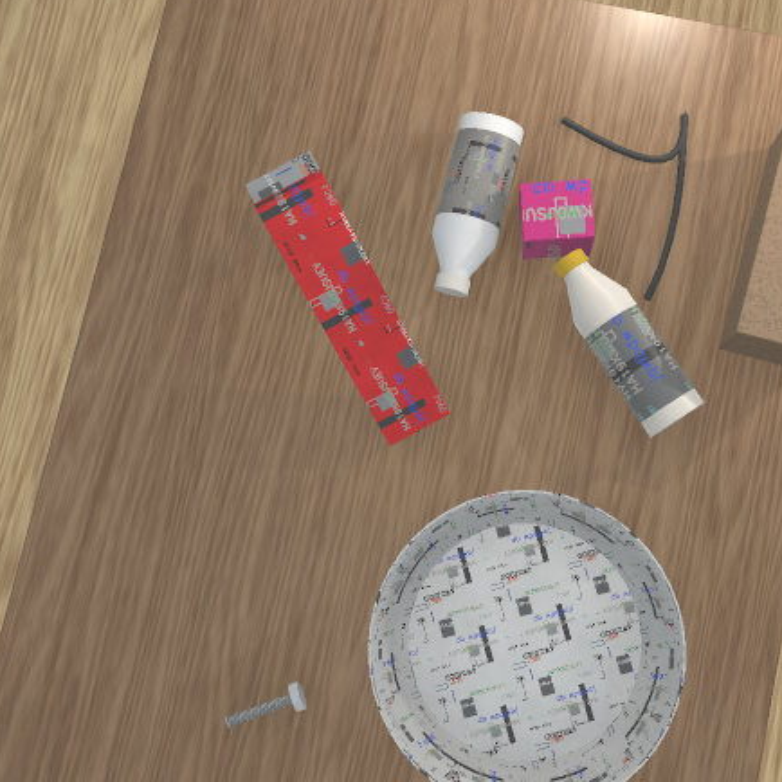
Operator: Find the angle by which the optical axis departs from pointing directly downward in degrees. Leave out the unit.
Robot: 9
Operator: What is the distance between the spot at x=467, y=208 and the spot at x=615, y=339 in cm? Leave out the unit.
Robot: 17.1
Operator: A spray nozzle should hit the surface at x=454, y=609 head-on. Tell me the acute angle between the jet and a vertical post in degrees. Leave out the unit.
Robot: 0
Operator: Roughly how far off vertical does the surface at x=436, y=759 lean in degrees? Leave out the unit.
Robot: 11
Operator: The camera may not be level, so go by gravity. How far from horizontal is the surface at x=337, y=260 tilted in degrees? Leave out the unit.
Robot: 37
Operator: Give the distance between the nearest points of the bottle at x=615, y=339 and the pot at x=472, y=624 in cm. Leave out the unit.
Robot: 8.8
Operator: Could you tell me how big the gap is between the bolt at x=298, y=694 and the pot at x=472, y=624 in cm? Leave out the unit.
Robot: 8.1
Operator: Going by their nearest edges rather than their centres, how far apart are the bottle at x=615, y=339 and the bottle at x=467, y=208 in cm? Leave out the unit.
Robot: 5.4
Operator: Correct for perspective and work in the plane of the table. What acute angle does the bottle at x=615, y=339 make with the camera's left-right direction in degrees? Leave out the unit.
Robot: 58
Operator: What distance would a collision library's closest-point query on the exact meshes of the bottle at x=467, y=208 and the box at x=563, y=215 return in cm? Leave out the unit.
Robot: 1.0
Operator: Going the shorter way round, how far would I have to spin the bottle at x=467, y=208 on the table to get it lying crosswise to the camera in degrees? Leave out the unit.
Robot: 76
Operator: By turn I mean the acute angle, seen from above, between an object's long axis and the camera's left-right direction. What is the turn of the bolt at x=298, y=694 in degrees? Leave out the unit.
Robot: 20
